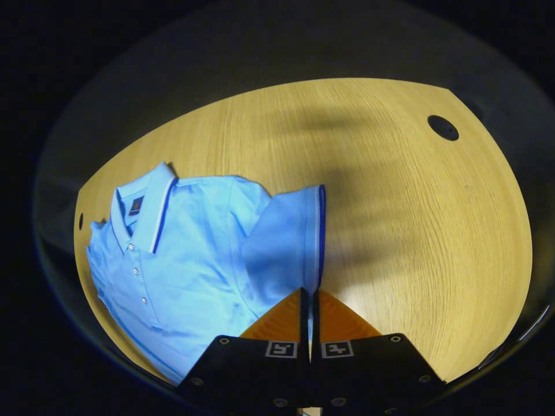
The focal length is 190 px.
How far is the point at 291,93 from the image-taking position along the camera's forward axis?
21.5 cm

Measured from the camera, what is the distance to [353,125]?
0.595 feet

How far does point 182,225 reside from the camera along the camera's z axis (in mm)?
197

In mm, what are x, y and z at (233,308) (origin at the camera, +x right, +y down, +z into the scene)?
(-50, 117, 160)

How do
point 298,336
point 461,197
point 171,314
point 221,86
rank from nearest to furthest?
1. point 298,336
2. point 461,197
3. point 171,314
4. point 221,86

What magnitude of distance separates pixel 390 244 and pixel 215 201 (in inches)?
7.29

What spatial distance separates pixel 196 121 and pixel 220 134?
78 mm

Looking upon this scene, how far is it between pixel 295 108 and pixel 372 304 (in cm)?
27.0

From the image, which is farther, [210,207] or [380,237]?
[210,207]

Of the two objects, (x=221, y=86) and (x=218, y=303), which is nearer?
(x=218, y=303)

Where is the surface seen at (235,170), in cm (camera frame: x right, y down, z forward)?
(-4.9, -4.7, 19.9)

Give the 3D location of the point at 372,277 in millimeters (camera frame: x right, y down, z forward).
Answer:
(85, 73, 139)

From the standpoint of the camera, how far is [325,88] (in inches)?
8.11

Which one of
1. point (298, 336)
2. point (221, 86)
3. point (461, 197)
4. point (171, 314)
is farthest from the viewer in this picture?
point (221, 86)

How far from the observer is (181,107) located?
0.812 ft

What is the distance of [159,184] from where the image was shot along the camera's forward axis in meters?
0.207

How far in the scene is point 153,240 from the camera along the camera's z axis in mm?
198

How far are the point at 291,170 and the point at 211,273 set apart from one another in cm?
14.8

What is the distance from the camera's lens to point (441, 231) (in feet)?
0.428

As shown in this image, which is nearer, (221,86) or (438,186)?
(438,186)

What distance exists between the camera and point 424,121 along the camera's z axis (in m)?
0.163

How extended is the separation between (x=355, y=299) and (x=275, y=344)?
0.108 m

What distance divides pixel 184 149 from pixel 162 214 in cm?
10.7
